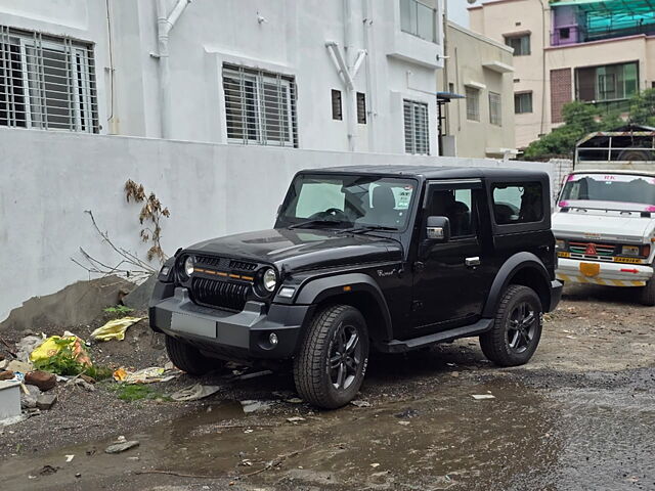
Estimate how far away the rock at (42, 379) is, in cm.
634.0
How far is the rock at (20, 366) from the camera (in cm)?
666.8
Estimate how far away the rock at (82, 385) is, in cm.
657.4
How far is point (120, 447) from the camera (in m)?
5.199
